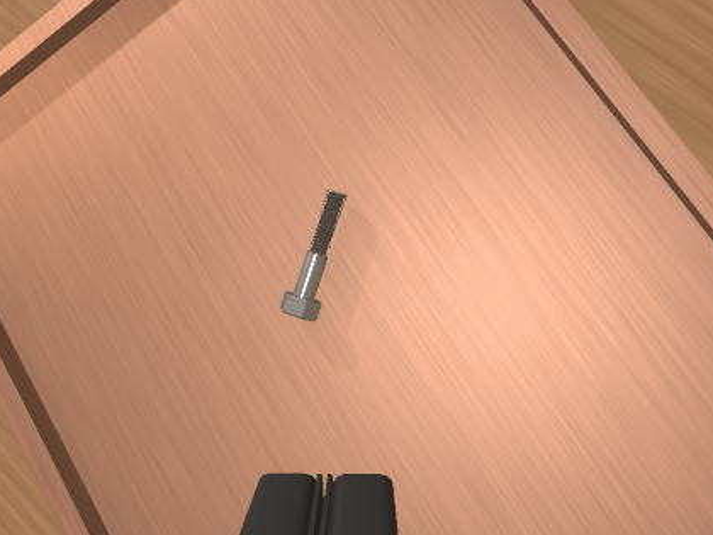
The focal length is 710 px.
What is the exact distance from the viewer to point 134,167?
206 mm

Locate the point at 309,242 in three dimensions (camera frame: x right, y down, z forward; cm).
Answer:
(-1.3, -0.7, 19.2)

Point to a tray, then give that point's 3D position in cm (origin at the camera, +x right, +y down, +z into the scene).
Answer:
(457, 289), at (2.6, 0.5, 18.1)

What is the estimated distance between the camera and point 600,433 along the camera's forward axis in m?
0.171

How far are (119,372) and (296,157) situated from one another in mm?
79

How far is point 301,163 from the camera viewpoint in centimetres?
19.4

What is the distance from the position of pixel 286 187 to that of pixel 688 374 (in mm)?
112

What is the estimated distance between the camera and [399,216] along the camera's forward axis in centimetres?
18.6

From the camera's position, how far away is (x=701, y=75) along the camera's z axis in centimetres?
17.1

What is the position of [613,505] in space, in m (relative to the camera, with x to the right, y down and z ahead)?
(0.061, 0.056, 0.169)

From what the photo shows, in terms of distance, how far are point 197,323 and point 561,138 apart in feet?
0.358

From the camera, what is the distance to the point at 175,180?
0.203 metres

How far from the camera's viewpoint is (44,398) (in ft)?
0.688

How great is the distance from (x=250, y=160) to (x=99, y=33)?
0.065 meters

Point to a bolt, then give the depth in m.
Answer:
(314, 264), 0.183 m

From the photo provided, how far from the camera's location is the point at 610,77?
167 mm
